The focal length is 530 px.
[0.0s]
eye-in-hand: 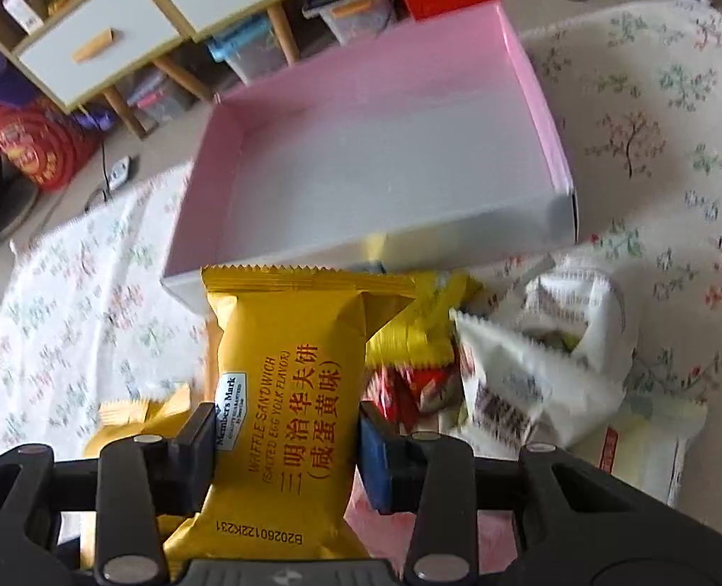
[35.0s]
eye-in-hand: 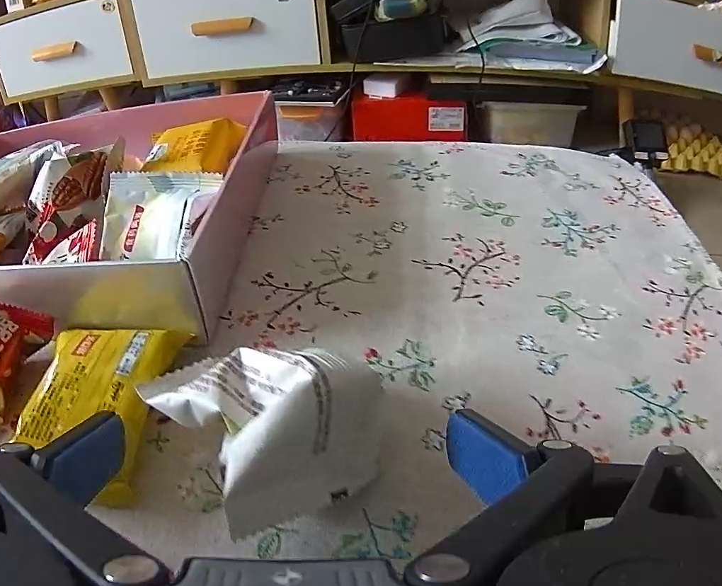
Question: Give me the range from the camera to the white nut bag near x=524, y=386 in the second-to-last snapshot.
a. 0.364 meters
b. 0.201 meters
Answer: b

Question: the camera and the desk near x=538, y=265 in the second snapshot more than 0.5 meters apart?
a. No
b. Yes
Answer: a

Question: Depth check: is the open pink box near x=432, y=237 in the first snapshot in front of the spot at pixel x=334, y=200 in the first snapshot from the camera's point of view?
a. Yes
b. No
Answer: a

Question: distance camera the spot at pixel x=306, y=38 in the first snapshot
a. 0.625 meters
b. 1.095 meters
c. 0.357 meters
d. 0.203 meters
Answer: b

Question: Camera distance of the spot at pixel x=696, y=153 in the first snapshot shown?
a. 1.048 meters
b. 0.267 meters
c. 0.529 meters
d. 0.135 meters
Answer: b

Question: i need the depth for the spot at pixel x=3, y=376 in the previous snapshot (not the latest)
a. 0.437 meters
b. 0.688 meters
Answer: a

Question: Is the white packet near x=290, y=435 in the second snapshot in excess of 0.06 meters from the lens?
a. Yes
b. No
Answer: a

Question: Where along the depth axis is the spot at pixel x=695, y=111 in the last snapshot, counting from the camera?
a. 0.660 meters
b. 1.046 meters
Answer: b

